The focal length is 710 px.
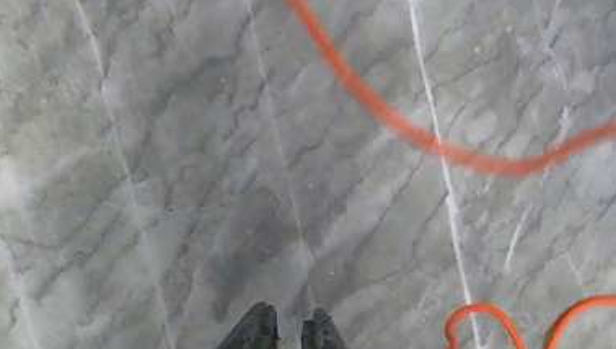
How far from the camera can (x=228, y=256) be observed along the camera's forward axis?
0.533 ft

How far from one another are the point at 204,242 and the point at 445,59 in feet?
0.240

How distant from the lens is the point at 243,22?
15.8 centimetres

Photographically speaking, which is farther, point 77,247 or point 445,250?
point 445,250

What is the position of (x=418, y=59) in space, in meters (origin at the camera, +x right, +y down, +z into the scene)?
(0.026, -0.027, 0.172)

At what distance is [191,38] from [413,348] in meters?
0.095

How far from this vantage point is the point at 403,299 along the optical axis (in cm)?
17.8

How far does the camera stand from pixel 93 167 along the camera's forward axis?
0.495ft

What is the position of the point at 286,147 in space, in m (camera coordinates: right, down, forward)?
(-0.005, -0.006, 0.164)

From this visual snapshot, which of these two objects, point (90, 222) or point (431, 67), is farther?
point (431, 67)

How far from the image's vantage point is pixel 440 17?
173 mm

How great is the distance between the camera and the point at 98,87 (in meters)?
0.150

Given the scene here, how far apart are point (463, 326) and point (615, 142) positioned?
6.6 cm

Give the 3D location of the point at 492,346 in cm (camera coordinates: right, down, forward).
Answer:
(5.1, 4.7, 18.8)

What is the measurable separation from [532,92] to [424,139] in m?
0.033

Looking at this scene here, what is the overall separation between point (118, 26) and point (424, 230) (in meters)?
0.087

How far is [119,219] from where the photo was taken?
6.05 inches

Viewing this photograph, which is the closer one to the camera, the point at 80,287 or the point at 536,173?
the point at 80,287

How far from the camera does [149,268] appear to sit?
0.157 m

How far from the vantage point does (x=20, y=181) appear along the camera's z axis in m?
0.147

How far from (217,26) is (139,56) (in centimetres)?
1.8
